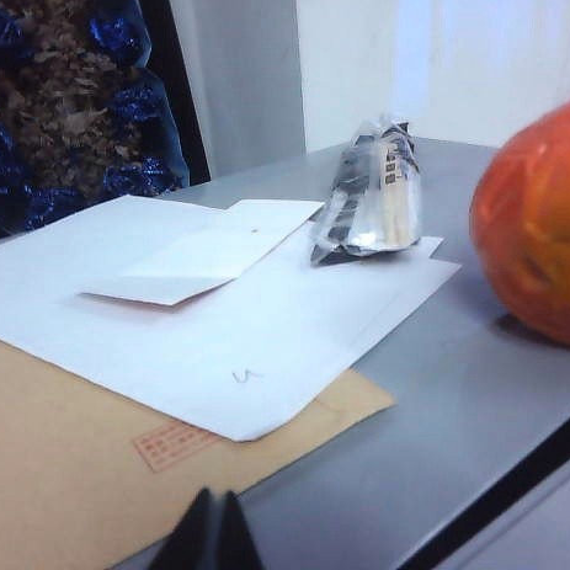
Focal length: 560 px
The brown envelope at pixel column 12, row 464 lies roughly 8.1 centimeters from the fingertips.
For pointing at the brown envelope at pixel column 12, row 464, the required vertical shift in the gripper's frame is down.
